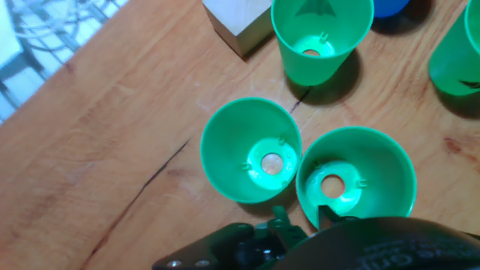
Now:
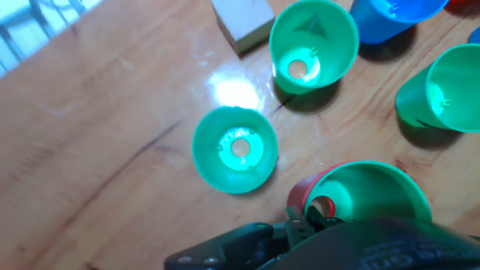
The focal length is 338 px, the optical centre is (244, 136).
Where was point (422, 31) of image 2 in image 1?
out of view
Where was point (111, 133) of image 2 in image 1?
[116, 165]
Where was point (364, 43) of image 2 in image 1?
[379, 18]
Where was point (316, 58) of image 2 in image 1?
[327, 43]
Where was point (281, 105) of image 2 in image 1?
[298, 101]
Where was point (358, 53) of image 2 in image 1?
[374, 27]
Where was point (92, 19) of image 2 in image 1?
[86, 52]
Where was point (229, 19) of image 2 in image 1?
[225, 14]
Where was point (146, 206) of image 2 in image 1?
[164, 243]
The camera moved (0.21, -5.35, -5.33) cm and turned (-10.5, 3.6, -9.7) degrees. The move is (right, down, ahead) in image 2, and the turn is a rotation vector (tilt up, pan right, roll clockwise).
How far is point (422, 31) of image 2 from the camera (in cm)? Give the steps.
Same point in image 1: out of view, so can't triangulate
Estimated depth ~ 38.4 cm
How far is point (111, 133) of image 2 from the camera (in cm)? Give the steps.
Same point in image 1: (116, 165)
Lens distortion: small
With the camera's turn undone = (116, 165) rotated by (10.5, -3.6, 9.7) degrees = (92, 78)
Disparity in y = 78 - 133 = -55 px
Pixels from centre = 78 - 136 = -58 px
Depth = (focal length * move down - pixels from centre * move ahead) / disparity = (338 * (-5.35) - (-58) * (-5.33)) / (-55) = (-1808.3 - 309.14) / (-55) = -2117.44 / (-55) = 38.5 cm
